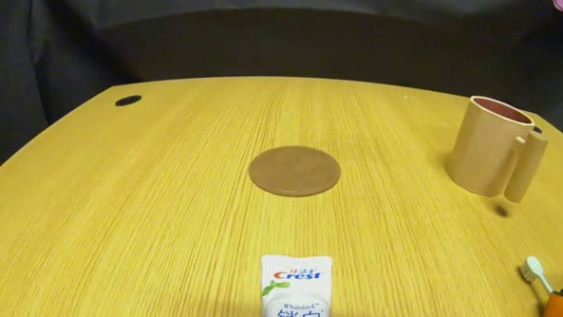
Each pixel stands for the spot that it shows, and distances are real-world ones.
Prompt: How far is pixel (535, 88) located from pixel (284, 57)?
Response: About 62.0 cm

Prompt: What's the depth of pixel (487, 197) in this frame?
Response: About 26.7 cm

Prompt: Kindly provide the distance between pixel (198, 194) and pixel (253, 268).
Response: About 10.8 cm

Prompt: Of pixel (284, 57) and pixel (192, 135), which one is farther from the camera?
Response: Pixel (284, 57)

Prompt: Tell me the distance from the viewpoint to pixel (198, 194).
Response: About 27.5 cm

Prompt: Please give distance of pixel (192, 135) from pixel (487, 197).
Response: About 36.4 cm

